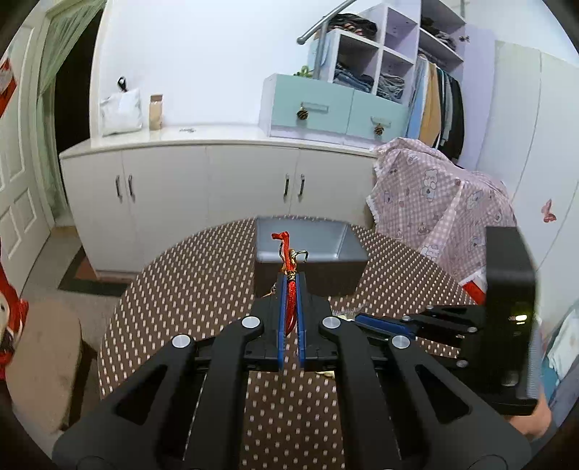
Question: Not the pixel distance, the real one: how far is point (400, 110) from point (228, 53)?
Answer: about 96.7 centimetres

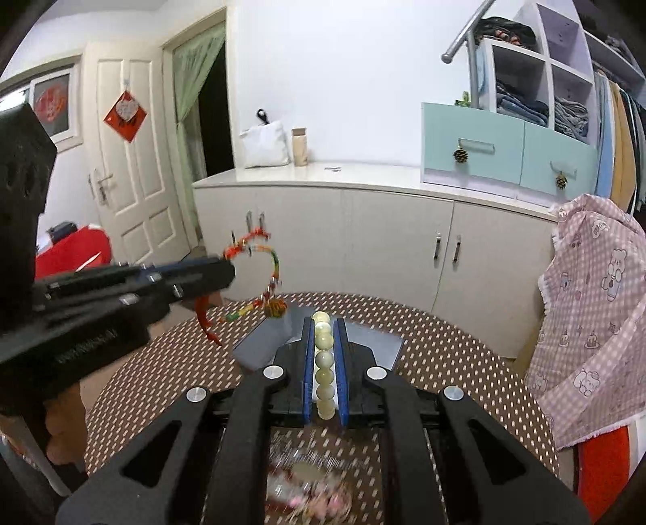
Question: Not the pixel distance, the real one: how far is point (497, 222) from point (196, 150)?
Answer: about 237.1 centimetres

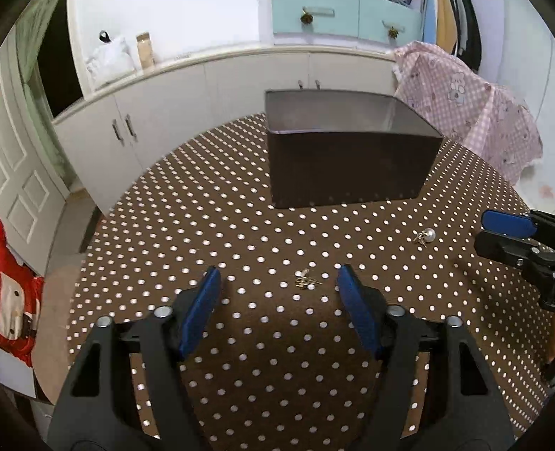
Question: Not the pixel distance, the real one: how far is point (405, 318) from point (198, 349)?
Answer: about 10.7 centimetres

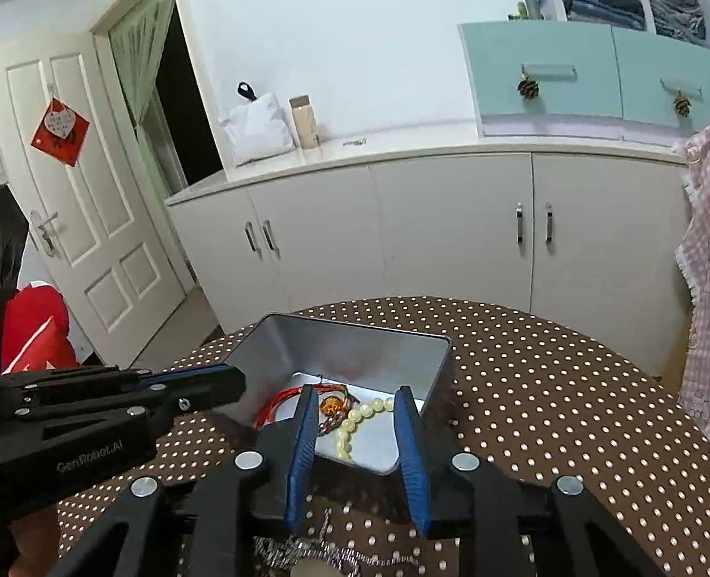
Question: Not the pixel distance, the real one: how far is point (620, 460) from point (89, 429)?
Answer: about 25.8 centimetres

